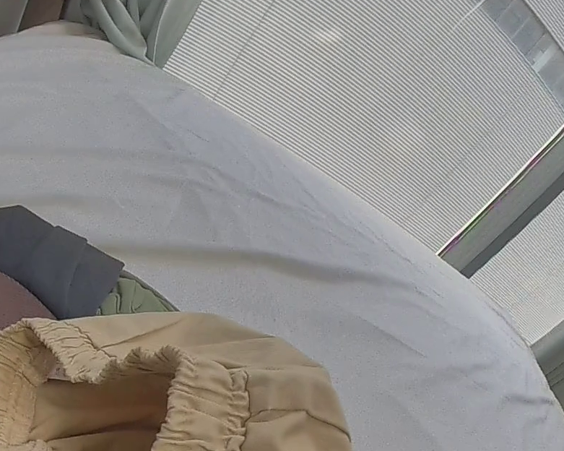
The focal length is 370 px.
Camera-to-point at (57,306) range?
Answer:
roughly 22.6 cm
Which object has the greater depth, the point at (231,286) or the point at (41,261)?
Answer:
the point at (231,286)
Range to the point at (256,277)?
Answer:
roughly 48.4 cm
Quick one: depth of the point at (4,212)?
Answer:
roughly 25.2 cm
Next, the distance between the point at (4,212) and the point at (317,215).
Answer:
roughly 63.7 cm
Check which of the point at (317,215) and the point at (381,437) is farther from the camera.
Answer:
the point at (317,215)
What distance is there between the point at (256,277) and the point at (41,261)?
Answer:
roughly 28.5 cm
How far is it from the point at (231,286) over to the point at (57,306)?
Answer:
roughly 23.2 cm
